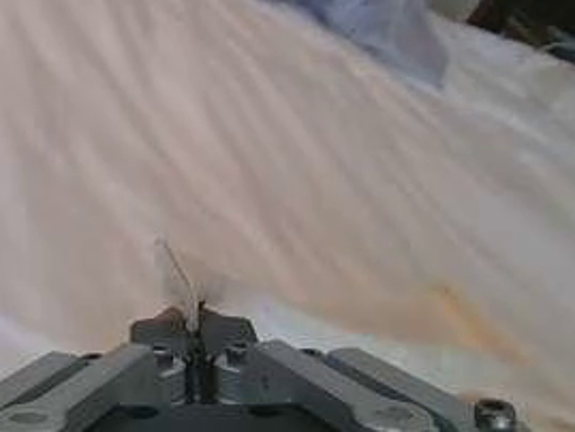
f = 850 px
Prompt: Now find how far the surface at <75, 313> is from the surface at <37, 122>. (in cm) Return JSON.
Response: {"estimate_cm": 16.6}

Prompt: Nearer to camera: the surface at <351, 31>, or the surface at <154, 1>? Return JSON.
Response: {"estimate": "surface at <154, 1>"}

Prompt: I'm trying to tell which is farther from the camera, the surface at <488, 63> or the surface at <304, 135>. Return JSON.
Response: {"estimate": "surface at <488, 63>"}

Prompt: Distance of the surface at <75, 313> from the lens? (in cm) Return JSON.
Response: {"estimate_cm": 41.2}

